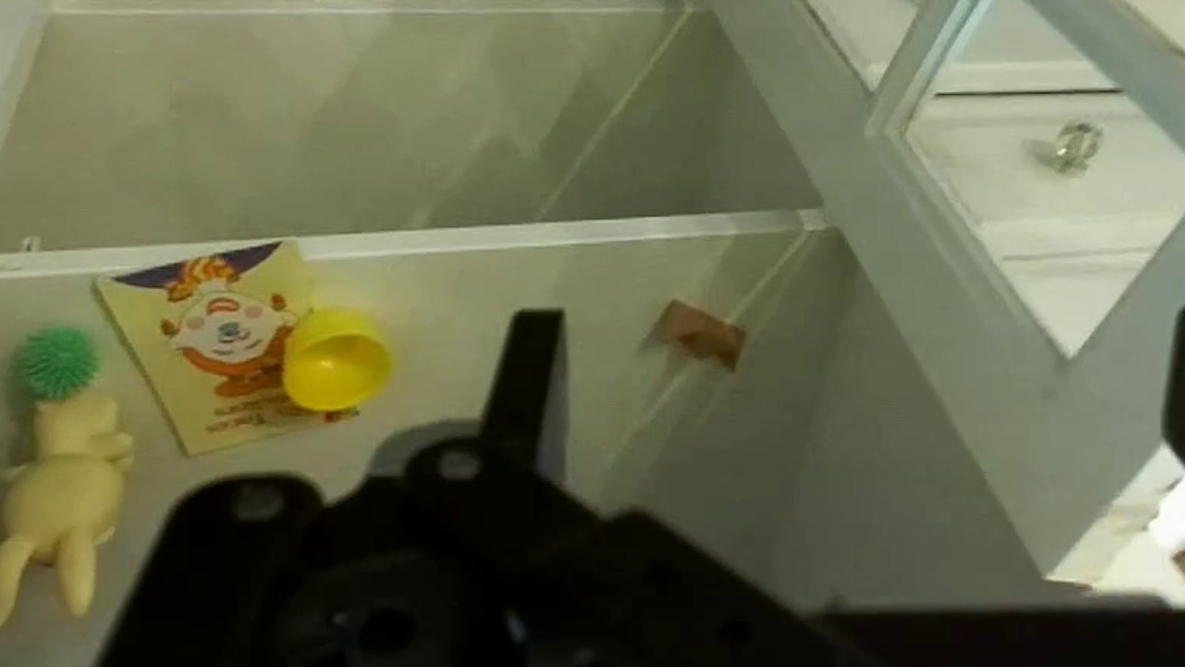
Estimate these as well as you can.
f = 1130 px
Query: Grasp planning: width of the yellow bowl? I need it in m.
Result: around 0.058 meters
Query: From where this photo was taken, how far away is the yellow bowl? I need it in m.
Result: around 0.629 meters
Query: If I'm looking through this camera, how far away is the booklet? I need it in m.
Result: around 0.634 meters
